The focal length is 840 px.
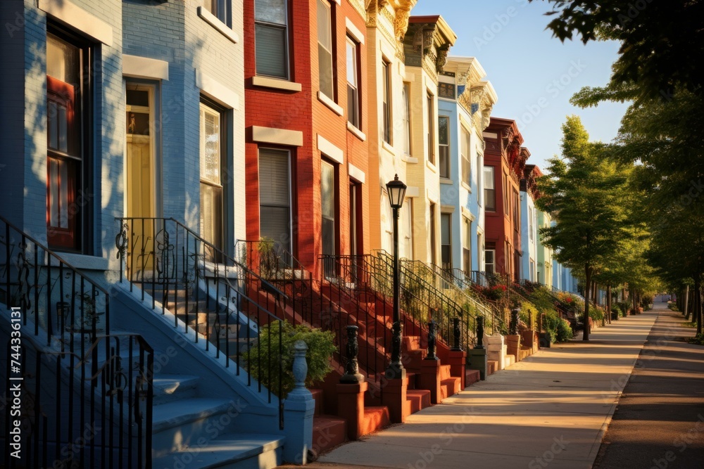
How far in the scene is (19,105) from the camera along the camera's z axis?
8227mm

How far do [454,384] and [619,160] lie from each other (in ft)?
19.6

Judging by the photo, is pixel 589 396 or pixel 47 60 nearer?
pixel 47 60

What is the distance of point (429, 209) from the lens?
24469mm

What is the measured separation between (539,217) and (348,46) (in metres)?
46.4

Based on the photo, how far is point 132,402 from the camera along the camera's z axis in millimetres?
7383

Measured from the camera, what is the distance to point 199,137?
39.7ft

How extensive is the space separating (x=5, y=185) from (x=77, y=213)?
4.23ft

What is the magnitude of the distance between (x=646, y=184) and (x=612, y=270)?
934 inches

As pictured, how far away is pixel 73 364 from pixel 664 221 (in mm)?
18532

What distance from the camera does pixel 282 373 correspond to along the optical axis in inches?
363

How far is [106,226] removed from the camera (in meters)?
9.58

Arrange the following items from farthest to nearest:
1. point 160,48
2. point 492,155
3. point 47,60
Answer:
1. point 492,155
2. point 160,48
3. point 47,60

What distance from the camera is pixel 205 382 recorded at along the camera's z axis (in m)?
9.05

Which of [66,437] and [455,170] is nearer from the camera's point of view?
[66,437]

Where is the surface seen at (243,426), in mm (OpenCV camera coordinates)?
(-1149, 2030, 8852)

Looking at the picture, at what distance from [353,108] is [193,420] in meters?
11.7

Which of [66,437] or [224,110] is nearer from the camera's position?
[66,437]

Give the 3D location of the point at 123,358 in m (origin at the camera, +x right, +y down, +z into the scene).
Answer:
(-2.39, 1.29, 8.76)

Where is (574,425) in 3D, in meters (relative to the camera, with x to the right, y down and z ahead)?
(3.16, 2.72, 11.90)

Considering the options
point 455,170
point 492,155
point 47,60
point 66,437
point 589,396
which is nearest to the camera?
point 66,437

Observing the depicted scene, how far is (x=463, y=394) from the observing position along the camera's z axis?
15.3 m

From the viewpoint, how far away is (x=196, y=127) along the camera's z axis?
1178cm
